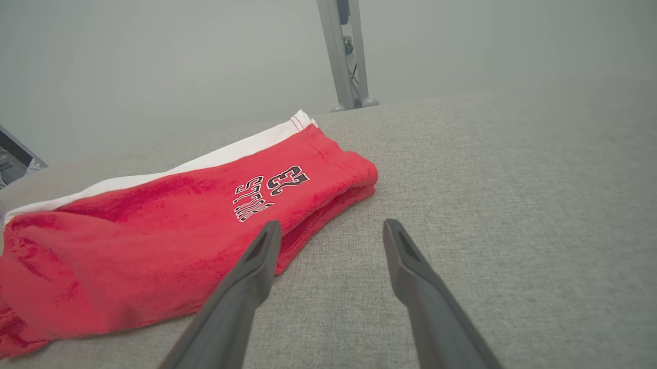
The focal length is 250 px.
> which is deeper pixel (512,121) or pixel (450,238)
pixel (512,121)
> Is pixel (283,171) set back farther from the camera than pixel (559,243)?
yes
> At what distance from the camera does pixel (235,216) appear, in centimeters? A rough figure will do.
19
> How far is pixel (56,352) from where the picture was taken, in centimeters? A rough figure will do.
15
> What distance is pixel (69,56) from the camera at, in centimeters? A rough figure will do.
54
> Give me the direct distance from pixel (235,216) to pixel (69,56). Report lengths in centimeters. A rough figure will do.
72
